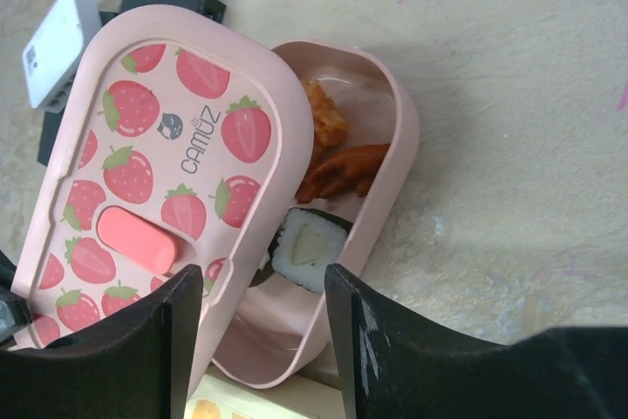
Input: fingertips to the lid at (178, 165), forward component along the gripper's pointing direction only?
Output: About 1.5 inches.
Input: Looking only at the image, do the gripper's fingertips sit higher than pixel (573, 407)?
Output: Yes.
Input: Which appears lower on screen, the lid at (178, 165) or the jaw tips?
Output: The jaw tips.
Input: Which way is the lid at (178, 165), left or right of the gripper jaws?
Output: Left.
